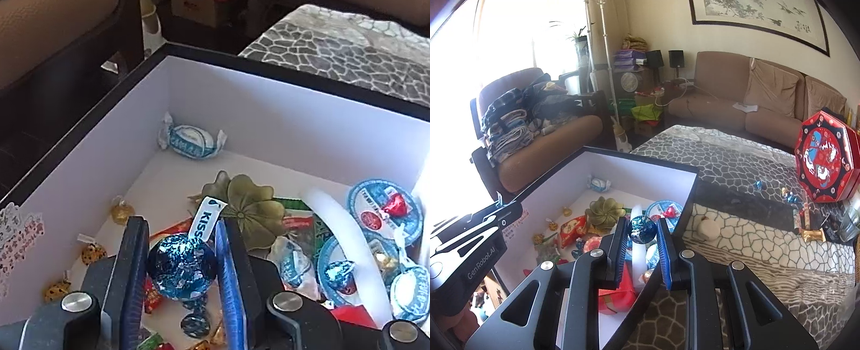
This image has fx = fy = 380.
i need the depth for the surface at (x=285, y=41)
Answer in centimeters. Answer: ~61.8 cm
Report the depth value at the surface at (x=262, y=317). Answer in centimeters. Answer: ~7.8 cm
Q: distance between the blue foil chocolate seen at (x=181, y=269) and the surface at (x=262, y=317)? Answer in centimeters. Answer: ~3.3 cm
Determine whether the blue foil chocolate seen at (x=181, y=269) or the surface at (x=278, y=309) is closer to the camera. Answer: The surface at (x=278, y=309)
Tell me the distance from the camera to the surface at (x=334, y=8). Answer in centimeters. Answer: ~114.9 cm
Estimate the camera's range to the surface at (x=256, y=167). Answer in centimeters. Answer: ~40.2 cm
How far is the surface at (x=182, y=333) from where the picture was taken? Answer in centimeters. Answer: ~27.0 cm
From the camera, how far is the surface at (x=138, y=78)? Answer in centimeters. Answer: ~32.0 cm
